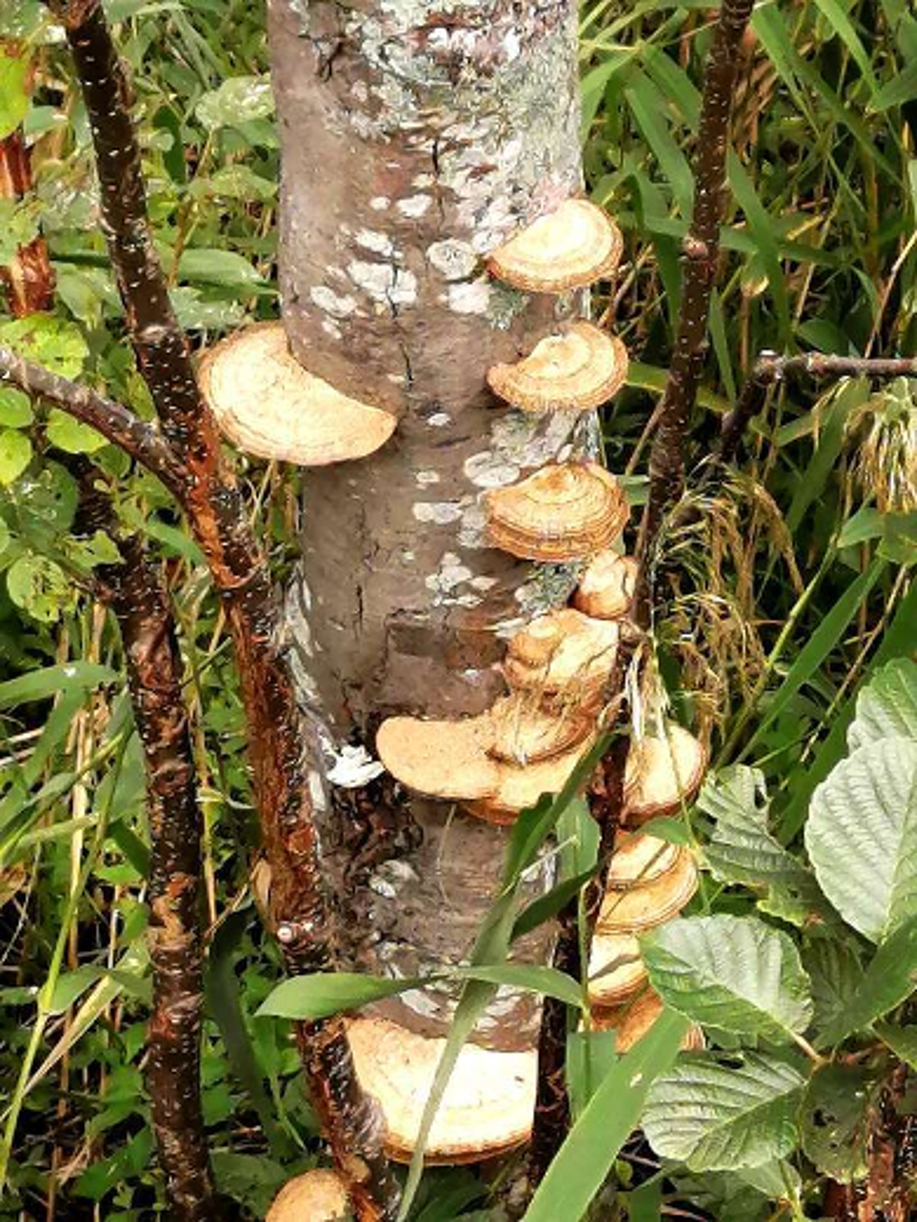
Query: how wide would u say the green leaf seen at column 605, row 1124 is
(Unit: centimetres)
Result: 2.1
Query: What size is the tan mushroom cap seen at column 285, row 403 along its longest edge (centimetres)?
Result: 9.4
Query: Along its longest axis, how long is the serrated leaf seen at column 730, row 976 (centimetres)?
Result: 7.3
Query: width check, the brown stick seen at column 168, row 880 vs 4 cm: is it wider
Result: no
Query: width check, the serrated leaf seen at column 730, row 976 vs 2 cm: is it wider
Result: yes
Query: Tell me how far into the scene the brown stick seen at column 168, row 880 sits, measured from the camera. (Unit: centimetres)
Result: 129.6
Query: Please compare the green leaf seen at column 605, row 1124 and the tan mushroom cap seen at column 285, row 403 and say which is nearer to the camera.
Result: green leaf
